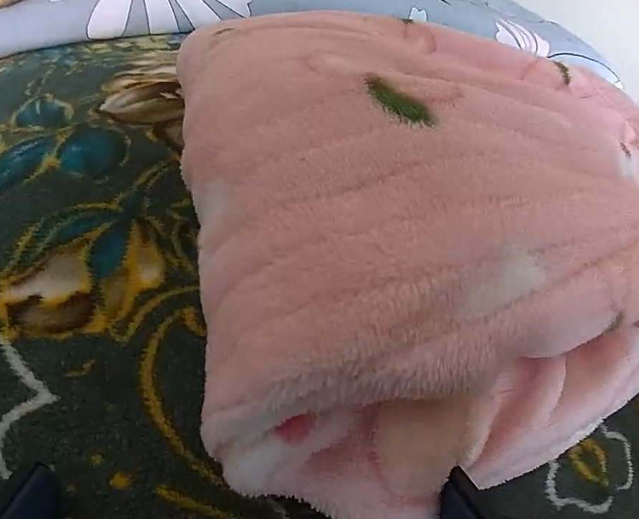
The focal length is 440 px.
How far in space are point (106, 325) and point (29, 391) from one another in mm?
32

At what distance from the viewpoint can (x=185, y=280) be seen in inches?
5.70

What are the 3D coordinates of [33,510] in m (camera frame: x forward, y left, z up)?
(0.073, 0.063, -0.055)

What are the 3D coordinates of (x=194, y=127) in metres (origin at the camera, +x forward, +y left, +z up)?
(0.119, 0.034, 0.038)

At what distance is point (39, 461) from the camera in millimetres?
84

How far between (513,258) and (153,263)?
11.5cm

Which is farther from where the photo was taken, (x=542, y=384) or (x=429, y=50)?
(x=429, y=50)

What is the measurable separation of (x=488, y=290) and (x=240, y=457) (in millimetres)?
61

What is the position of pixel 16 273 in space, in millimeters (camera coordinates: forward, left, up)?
(133, 107, -1)

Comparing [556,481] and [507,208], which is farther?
[556,481]

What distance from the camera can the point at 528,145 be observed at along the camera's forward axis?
0.110m

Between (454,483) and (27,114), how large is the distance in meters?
0.281

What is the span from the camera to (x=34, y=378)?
0.351ft

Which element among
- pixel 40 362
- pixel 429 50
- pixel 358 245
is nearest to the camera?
pixel 358 245

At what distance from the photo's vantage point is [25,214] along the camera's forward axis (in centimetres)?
15.5

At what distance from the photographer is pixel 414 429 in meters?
0.089

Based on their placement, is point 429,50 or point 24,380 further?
point 429,50

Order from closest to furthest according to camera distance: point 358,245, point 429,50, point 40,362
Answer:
point 358,245
point 40,362
point 429,50

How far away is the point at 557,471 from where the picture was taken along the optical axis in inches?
4.94

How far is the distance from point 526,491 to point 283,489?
84 millimetres

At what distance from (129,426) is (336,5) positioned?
0.421 meters

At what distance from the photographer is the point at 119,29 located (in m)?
0.321

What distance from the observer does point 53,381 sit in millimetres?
108
